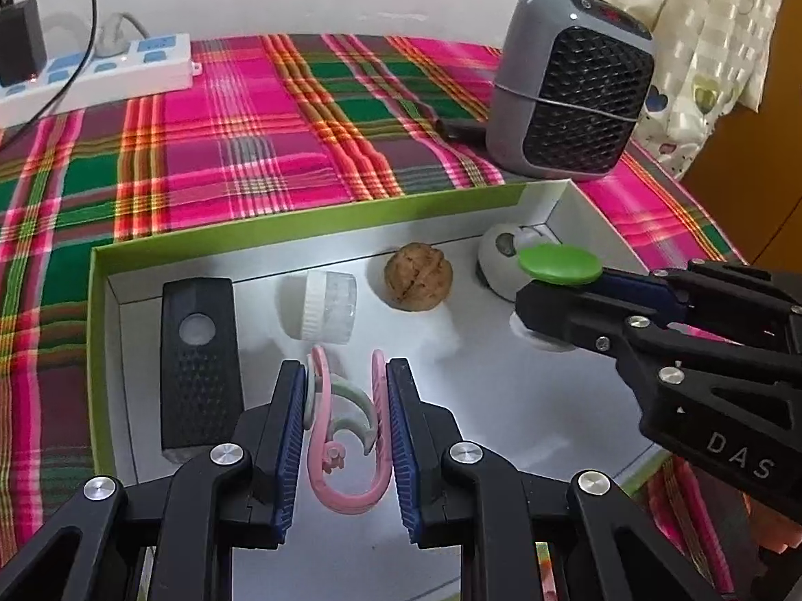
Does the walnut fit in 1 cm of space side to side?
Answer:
Nope.
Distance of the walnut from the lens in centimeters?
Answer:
16.8 cm.
